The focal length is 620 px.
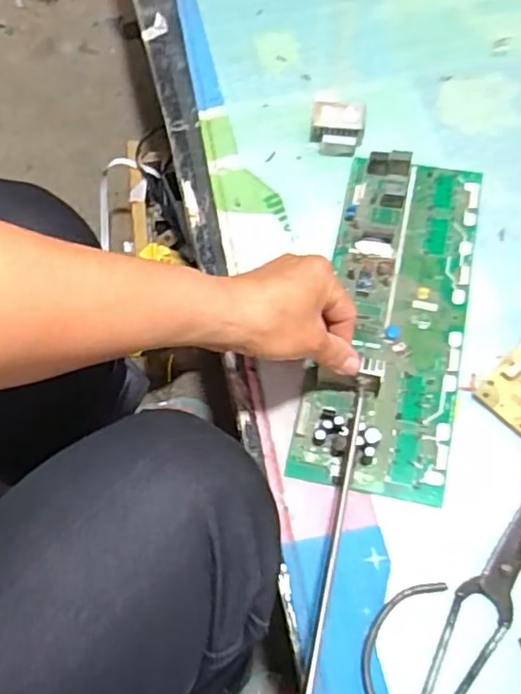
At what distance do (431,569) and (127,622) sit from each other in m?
0.213

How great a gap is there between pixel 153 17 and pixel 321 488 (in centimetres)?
53.4

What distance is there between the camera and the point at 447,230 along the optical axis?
518 mm

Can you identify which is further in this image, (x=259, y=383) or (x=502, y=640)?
(x=259, y=383)

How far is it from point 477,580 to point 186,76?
0.537m

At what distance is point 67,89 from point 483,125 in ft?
2.281

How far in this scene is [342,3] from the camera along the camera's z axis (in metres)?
0.659

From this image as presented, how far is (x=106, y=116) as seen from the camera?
974 millimetres

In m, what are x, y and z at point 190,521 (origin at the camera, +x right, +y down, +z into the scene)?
(-0.034, 0.086, 0.302)

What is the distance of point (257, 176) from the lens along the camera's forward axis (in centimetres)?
56.4

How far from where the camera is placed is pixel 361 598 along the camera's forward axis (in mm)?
401

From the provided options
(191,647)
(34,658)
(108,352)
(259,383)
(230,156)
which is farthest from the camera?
(230,156)

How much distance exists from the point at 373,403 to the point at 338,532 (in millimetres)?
98

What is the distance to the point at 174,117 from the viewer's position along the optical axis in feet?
2.024

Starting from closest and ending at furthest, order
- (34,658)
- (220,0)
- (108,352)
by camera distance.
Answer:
(34,658), (108,352), (220,0)

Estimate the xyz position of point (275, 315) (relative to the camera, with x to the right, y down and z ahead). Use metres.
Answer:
(0.009, -0.019, 0.371)

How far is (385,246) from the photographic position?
51.6 cm

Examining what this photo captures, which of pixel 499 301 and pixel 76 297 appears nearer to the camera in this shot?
pixel 76 297

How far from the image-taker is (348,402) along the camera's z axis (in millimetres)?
458

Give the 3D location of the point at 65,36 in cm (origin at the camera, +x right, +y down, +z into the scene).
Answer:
(-33.4, -53.2, 109.3)

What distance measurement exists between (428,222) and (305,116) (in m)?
0.160

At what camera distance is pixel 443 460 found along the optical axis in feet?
1.421
